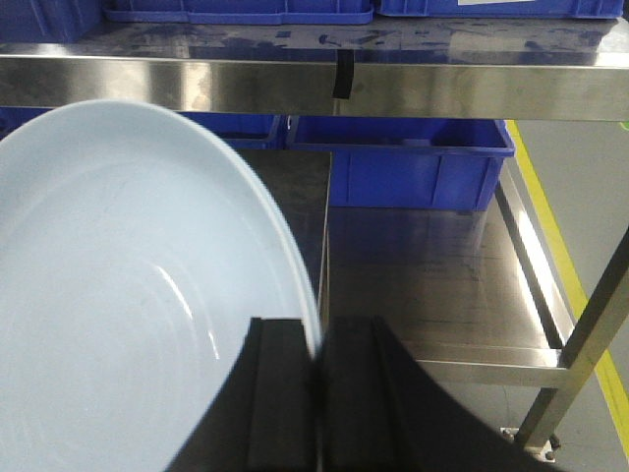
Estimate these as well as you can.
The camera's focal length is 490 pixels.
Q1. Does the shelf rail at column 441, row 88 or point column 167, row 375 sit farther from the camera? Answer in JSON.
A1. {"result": "shelf rail at column 441, row 88"}

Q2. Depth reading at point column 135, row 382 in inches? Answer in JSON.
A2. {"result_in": 6.5}

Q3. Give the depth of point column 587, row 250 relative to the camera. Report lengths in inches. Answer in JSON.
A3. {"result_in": 59.6}

